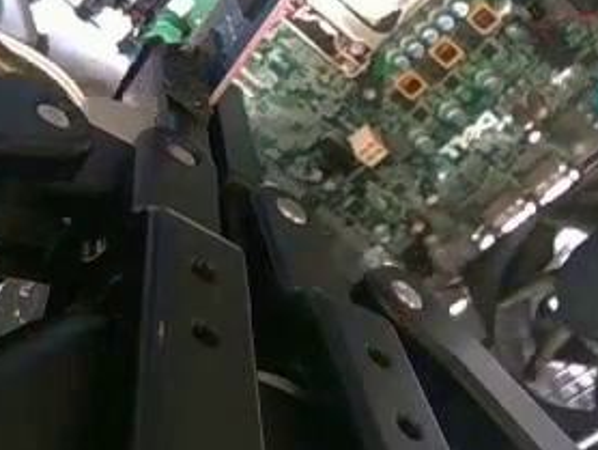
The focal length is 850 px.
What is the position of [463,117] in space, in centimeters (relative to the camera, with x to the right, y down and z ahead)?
(6.5, -4.4, 35.5)

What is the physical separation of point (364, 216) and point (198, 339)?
1.000ft

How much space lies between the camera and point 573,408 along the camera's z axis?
0.28 metres

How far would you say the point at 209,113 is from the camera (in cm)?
14.6

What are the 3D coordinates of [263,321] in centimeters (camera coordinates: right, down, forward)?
(-0.5, 1.2, 10.8)

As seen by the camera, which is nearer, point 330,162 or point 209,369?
point 209,369

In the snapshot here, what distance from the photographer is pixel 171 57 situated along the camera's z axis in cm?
15.3

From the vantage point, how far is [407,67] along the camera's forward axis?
1.123ft

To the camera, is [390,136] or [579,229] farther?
[390,136]

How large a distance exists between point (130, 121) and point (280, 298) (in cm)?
4.2

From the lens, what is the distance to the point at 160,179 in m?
0.11

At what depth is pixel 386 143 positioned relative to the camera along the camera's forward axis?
361mm

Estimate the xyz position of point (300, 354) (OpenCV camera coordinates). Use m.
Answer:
(0.000, 0.014, 0.099)

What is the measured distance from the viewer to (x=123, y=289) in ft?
0.30

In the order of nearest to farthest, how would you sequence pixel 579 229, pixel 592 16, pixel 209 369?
pixel 209 369, pixel 579 229, pixel 592 16

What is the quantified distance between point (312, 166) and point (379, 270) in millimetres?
248

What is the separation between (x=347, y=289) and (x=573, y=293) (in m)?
0.20

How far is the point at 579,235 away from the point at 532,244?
0.060ft

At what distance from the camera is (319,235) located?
0.417ft

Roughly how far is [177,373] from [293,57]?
27.4 cm

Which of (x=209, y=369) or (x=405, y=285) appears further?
(x=405, y=285)

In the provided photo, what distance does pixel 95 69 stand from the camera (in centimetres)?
34.0

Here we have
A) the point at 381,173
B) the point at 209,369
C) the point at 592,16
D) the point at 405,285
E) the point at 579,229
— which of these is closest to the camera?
the point at 209,369
